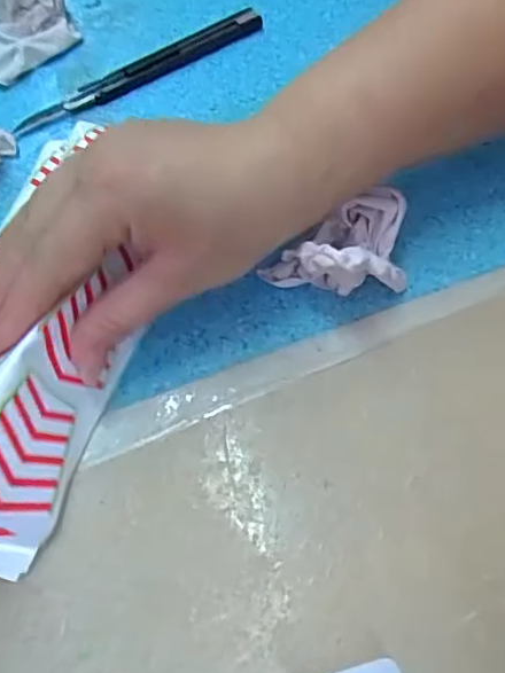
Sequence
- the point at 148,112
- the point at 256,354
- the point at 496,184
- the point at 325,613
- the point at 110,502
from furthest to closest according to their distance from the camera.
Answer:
1. the point at 148,112
2. the point at 496,184
3. the point at 256,354
4. the point at 110,502
5. the point at 325,613

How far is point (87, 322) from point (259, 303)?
0.268 feet

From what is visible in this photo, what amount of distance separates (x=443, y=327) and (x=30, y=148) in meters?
0.247

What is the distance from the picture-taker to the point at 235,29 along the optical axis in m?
0.406

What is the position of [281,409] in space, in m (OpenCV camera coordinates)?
(0.012, 0.030, 0.272)

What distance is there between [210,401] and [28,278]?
0.290ft

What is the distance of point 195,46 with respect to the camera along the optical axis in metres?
0.399

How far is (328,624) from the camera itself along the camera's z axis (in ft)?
0.751

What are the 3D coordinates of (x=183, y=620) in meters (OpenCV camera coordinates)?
(-0.024, 0.100, 0.233)

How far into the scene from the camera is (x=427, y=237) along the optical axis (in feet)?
1.034

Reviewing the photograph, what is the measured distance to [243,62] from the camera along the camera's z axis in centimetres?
39.5

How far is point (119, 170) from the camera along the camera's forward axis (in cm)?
23.5

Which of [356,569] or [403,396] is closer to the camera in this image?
[356,569]

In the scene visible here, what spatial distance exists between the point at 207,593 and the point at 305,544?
0.130ft

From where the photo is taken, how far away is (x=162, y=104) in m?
0.382

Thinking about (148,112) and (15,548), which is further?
(148,112)

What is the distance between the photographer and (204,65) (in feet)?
1.296

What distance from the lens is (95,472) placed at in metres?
0.264

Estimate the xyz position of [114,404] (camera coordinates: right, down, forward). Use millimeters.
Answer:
(-59, 29, 282)

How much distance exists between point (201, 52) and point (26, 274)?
0.219 metres

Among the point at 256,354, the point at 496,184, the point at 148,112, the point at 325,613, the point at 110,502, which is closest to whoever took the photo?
the point at 325,613

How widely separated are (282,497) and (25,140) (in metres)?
0.253

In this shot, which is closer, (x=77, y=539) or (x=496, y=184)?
(x=77, y=539)
